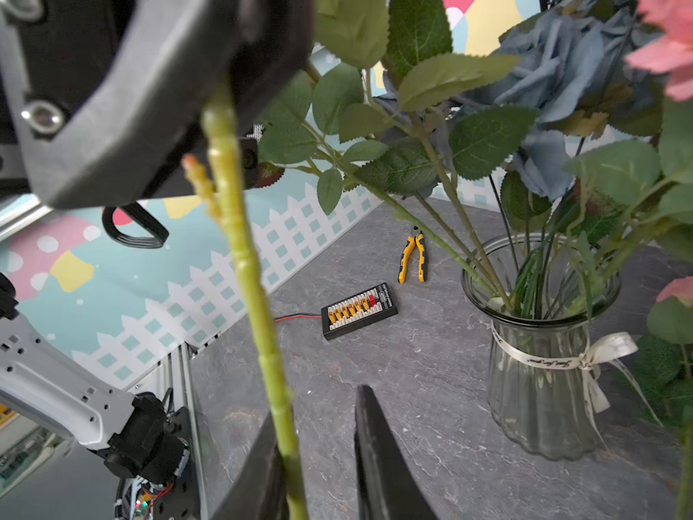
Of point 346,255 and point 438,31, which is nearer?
point 438,31

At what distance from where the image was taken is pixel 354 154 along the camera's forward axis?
0.661ft

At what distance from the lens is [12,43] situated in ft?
0.179

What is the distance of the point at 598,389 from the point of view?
0.853 feet

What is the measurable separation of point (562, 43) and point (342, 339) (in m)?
0.477

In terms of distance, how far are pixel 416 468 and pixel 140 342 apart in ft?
2.219

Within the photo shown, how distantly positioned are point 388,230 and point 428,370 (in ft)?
1.238

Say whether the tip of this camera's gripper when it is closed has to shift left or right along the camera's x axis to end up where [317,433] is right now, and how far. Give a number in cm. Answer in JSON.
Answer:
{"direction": "left", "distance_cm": 3.7}

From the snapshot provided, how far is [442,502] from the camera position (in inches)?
13.23

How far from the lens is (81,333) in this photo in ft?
1.994

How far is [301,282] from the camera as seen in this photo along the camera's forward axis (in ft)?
2.401

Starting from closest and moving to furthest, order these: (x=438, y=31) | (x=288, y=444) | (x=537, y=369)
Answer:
1. (x=288, y=444)
2. (x=438, y=31)
3. (x=537, y=369)

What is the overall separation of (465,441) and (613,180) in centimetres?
32.2

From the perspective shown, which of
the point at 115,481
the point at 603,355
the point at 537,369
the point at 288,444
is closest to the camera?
the point at 288,444

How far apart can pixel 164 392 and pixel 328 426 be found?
0.424 meters

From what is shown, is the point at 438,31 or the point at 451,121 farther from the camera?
the point at 451,121

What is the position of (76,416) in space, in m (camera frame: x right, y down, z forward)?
(-0.337, 0.182, 0.335)

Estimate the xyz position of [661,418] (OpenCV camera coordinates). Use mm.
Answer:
(307, 145, 323)

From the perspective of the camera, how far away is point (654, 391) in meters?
0.325

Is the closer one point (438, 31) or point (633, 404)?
point (438, 31)

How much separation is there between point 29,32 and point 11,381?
1.345 ft

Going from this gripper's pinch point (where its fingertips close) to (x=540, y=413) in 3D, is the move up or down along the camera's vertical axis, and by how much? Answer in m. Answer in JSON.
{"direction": "down", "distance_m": 0.087}

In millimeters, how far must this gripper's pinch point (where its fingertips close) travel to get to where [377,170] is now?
152

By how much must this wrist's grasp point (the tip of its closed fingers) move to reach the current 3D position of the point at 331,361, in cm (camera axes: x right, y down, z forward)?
(-2.2, 12.0, 42.9)

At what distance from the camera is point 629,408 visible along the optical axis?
0.342 m

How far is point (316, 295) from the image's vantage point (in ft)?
2.213

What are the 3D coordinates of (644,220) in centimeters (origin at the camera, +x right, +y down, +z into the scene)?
(14.5, -1.8, 15.8)
